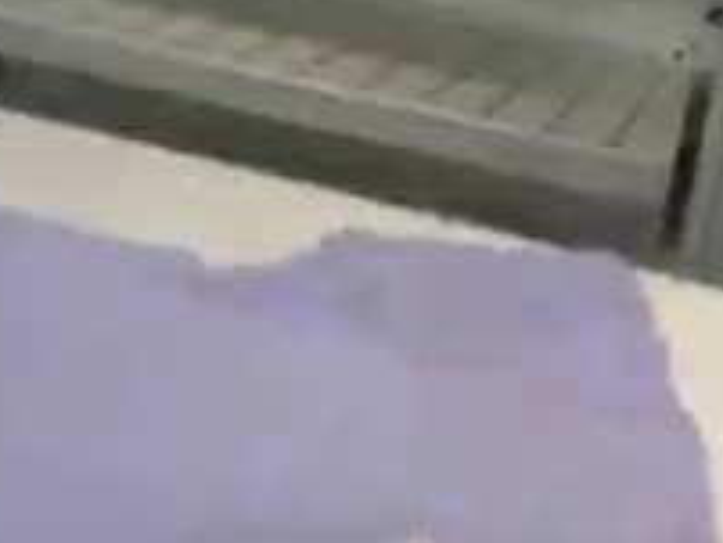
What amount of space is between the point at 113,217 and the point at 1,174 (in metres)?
0.073

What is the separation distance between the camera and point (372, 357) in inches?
20.29

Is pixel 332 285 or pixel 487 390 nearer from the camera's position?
pixel 487 390

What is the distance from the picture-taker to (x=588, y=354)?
53.4 centimetres

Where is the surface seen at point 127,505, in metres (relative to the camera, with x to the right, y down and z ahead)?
(-0.073, 0.076, 0.413)

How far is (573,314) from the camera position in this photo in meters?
0.565

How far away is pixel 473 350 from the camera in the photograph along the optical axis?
1.738 feet

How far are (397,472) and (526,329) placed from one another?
0.451 feet

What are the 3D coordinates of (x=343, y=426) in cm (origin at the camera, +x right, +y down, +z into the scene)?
(-0.5, 5.9, 46.6)

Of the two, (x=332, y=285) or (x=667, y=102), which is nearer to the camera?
(x=332, y=285)

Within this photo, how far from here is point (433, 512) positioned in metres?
0.417

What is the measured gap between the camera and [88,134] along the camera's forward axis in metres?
0.736

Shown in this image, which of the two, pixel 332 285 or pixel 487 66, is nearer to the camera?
pixel 332 285

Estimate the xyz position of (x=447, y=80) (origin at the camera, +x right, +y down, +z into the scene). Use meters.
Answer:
(0.086, -0.183, 1.167)

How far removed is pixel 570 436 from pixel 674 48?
3.057ft

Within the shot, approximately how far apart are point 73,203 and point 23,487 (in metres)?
0.250

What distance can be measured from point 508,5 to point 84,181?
80.3 centimetres

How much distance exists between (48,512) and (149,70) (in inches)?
31.06

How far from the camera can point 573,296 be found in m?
0.584

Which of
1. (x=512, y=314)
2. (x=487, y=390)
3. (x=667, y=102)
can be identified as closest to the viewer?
(x=487, y=390)

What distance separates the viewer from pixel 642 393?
1.649ft

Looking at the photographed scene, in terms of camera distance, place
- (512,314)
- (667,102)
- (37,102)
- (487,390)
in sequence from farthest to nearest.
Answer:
1. (37,102)
2. (667,102)
3. (512,314)
4. (487,390)

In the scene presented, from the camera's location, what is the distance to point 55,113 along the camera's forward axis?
1.589 metres
